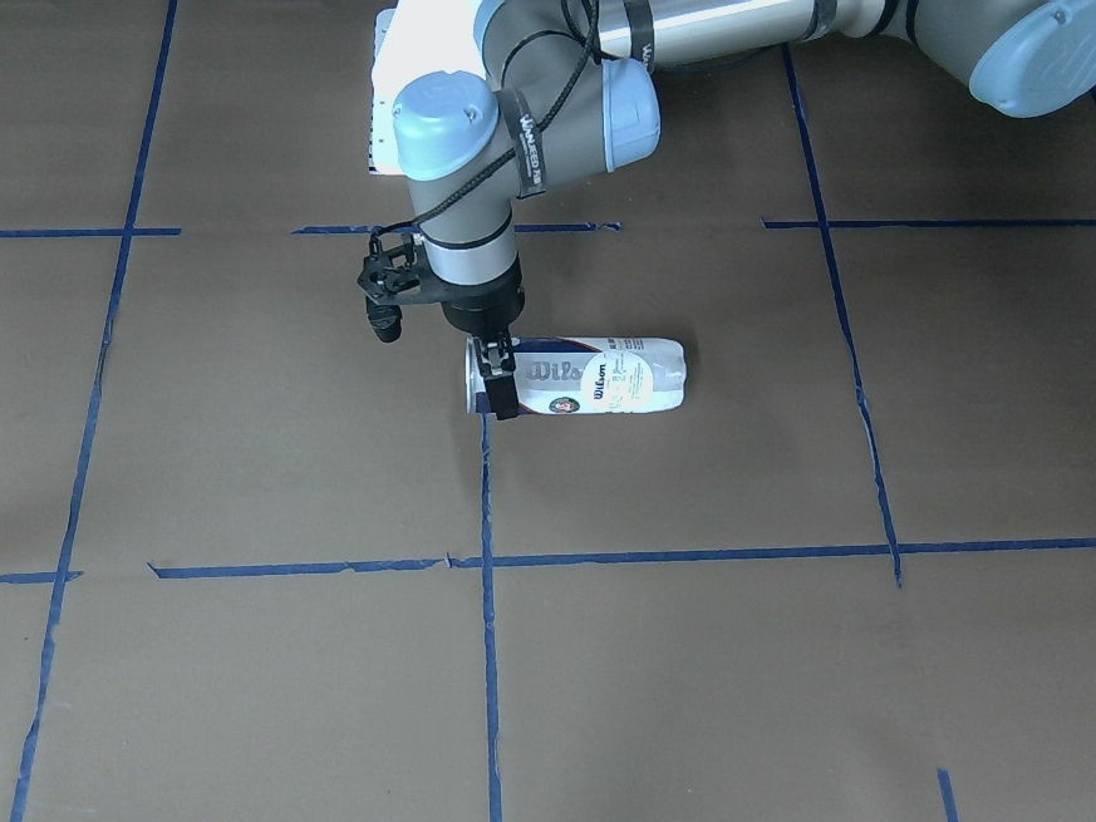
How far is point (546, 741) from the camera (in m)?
0.77
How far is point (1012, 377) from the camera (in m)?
0.94
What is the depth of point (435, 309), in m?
0.95
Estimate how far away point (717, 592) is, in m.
0.83
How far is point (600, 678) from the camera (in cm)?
79.3
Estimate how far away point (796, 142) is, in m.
1.07
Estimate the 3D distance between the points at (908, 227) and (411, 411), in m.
0.62
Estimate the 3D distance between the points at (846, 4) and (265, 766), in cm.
83.8
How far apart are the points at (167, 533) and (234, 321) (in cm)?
24.1
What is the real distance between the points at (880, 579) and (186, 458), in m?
0.70
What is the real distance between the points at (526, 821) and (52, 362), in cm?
66.7
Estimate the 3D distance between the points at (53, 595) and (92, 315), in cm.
30.6
